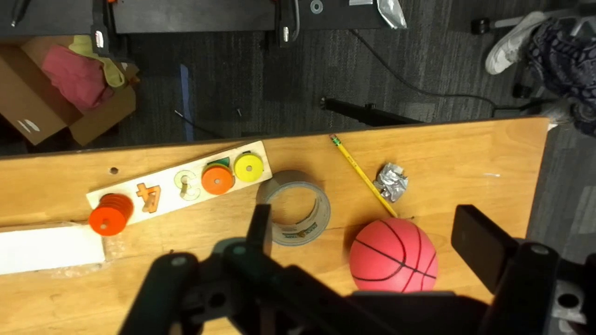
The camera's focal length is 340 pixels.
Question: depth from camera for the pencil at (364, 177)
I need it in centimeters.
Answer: 47.5 centimeters.

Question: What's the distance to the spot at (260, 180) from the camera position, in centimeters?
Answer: 44.2 centimeters.

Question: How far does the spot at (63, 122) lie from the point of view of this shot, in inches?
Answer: 42.0 inches.

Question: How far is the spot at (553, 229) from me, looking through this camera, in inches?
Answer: 78.7 inches.

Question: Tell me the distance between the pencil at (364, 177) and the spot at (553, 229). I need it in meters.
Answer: 2.092 meters.

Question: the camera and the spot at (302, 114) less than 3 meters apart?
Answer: Yes.

